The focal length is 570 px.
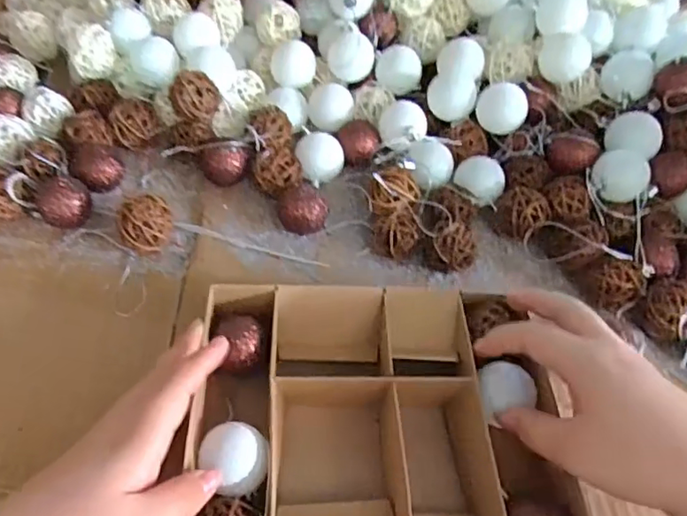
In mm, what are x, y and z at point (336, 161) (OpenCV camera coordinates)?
(-6, -77, 468)

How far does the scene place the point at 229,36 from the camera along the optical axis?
0.51 m

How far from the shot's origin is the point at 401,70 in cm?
50.6

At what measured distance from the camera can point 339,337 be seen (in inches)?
14.52

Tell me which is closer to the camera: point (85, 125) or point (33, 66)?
point (85, 125)

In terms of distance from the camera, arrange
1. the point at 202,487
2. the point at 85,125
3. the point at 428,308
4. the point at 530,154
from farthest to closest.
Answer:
the point at 530,154
the point at 85,125
the point at 428,308
the point at 202,487

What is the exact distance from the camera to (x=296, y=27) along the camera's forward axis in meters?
0.52

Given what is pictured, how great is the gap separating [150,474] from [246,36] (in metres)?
0.40

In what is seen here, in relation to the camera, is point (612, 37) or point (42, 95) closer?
point (42, 95)

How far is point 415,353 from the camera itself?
36.2 cm

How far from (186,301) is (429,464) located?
0.19 metres

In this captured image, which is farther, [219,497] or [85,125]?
[85,125]

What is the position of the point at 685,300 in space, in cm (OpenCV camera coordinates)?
(22.8, 2.9, 40.0)

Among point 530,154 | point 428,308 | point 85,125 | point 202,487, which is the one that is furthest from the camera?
point 530,154

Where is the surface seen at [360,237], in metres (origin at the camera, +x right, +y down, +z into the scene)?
(0.012, -0.016, 0.446)

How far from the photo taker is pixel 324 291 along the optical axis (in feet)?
1.21

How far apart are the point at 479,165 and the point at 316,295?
19.2cm

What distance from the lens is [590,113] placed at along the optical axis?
1.619 feet

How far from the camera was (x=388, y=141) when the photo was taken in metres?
0.47

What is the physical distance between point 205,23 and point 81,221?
20.3 cm

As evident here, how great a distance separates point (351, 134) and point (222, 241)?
0.14 m

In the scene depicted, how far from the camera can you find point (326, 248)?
43.5 cm

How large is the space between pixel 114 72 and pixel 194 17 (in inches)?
3.20
